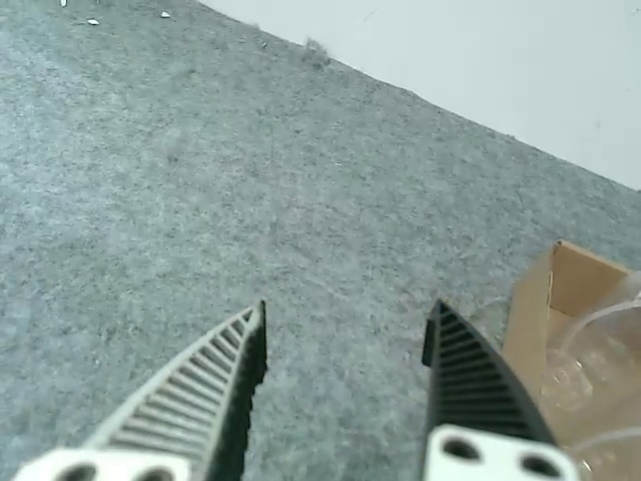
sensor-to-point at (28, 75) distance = 30.0 centimetres
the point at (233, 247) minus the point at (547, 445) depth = 17.8 centimetres
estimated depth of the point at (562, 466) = 7.0 centimetres
